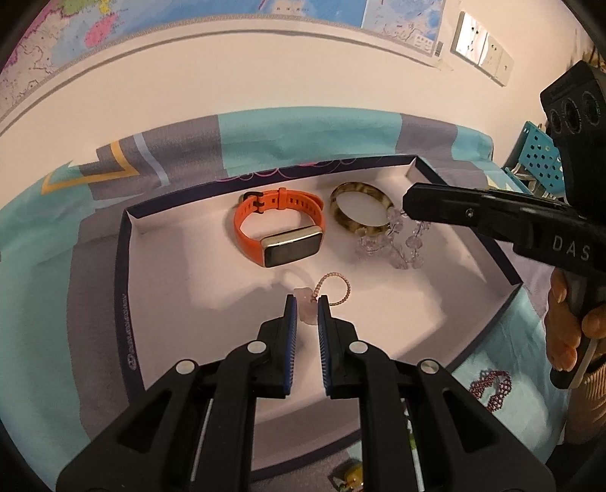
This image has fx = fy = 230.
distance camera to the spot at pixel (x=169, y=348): 11.4 centimeters.
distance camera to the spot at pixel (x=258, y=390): 6.4 centimeters.
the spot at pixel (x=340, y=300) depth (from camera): 15.0 centimeters.
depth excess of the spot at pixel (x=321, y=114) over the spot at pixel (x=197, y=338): 12.4 centimeters.
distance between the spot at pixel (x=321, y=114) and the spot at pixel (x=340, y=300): 21.3 centimeters.
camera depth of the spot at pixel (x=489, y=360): 13.0 centimeters.
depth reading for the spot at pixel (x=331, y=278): 16.0 centimeters.
